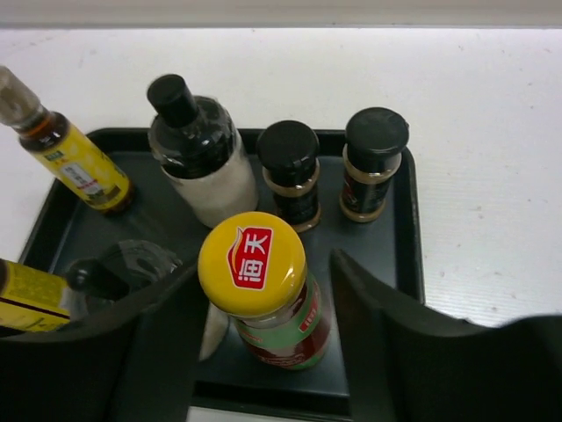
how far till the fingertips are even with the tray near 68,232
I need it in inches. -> Around 4.8 in forward.
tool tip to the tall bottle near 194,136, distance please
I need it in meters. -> That's about 0.116 m.
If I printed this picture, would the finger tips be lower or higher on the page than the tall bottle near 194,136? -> The finger tips are lower in the picture.
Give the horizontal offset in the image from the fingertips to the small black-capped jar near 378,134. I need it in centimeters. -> 6.7 cm right.
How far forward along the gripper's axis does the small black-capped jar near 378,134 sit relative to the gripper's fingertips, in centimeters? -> Around 10.0 cm forward.
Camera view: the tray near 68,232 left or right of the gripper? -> Pretty sure it's left.
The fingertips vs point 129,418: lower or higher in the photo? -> The fingertips are higher in the photo.
